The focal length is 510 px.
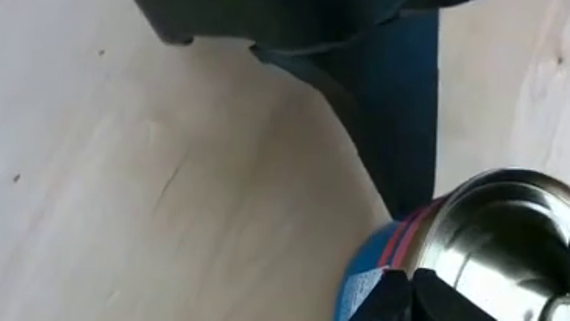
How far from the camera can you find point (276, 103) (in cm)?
17.7

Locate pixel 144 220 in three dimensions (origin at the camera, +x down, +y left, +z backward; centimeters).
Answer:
(1.8, 4.1, -15.4)

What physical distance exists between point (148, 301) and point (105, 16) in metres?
0.089

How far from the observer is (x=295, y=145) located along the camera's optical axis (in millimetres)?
174

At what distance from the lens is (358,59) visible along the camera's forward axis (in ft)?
0.435

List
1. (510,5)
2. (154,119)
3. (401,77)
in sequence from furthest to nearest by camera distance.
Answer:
(510,5), (154,119), (401,77)

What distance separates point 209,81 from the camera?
17.2 cm

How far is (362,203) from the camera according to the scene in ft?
0.576

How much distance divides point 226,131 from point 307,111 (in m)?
0.030

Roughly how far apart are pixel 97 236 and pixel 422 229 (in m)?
0.092

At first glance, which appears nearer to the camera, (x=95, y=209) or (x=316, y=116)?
(x=95, y=209)

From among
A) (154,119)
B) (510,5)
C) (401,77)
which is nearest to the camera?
(401,77)

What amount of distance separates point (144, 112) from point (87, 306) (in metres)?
0.059

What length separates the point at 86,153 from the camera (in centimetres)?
15.5

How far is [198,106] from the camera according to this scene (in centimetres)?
16.8

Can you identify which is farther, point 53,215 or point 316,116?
point 316,116

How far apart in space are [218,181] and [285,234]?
27 millimetres

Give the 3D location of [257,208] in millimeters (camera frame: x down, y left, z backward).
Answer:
(16, 8, -165)

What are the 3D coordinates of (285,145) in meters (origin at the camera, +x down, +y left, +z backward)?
(-0.005, -0.001, -0.173)

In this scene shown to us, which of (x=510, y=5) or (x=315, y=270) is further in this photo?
(x=510, y=5)

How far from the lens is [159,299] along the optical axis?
149mm

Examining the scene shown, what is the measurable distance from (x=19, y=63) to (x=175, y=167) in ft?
0.169

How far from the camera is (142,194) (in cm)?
15.6
